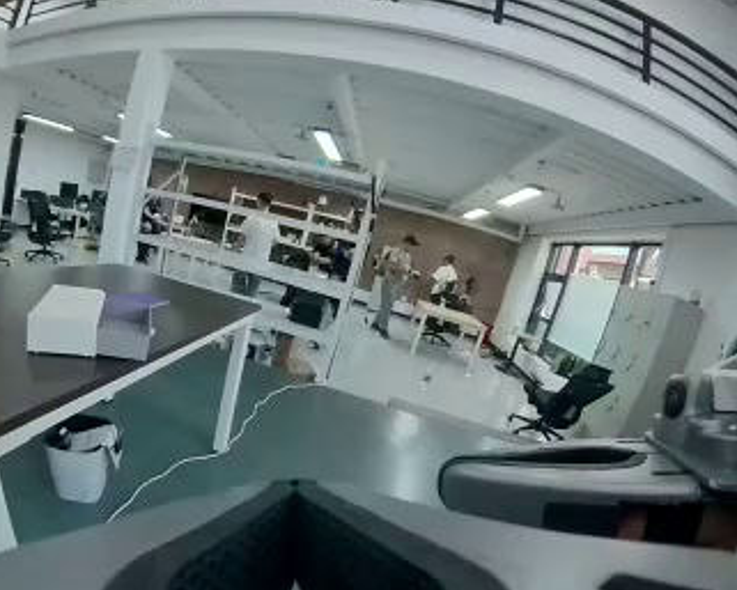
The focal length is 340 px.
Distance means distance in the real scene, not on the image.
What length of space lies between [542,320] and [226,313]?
21.542 feet

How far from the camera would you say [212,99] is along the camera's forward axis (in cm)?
411.8

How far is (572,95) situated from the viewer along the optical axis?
2.276 meters

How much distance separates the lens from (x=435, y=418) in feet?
10.134

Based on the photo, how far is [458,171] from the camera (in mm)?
5304

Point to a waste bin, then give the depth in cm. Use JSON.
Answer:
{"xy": [79, 457], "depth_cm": 82.2}

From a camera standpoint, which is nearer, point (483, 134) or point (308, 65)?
point (308, 65)

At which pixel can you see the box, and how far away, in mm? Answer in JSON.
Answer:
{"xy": [67, 320], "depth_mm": 524}

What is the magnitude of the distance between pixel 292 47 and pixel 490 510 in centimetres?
300.6

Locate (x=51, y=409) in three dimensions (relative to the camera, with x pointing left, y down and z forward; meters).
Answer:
(0.513, 0.191, 0.399)

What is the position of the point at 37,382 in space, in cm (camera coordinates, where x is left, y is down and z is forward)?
(57.0, 15.3, 41.9)

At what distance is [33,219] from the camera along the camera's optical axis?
376.6 centimetres

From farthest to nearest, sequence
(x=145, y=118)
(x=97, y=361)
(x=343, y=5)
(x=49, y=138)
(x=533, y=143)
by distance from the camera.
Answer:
1. (x=49, y=138)
2. (x=533, y=143)
3. (x=145, y=118)
4. (x=343, y=5)
5. (x=97, y=361)

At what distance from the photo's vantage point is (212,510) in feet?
0.252

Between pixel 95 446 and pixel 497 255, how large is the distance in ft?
21.279

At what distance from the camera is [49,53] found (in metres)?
2.260

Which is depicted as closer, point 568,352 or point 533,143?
point 533,143

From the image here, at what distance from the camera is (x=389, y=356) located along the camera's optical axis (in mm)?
4719

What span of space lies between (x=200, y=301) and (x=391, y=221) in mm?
5296
